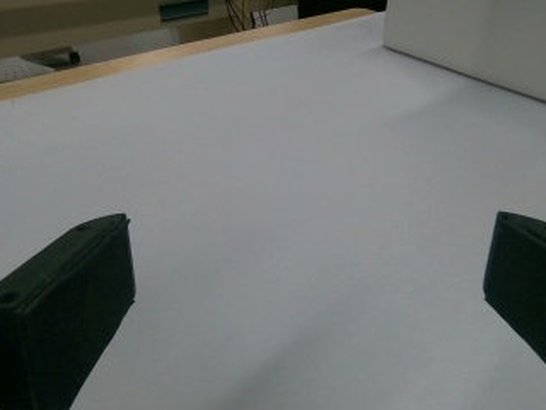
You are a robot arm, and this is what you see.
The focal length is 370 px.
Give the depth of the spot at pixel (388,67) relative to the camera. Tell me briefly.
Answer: Approximately 41.4 cm.
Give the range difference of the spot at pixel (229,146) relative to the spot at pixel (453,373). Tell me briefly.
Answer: The spot at pixel (229,146) is 12.6 cm farther back.
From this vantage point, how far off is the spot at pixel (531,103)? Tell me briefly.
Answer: It's roughly 35.8 cm from the lens.
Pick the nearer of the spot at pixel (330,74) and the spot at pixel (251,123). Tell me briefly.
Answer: the spot at pixel (251,123)
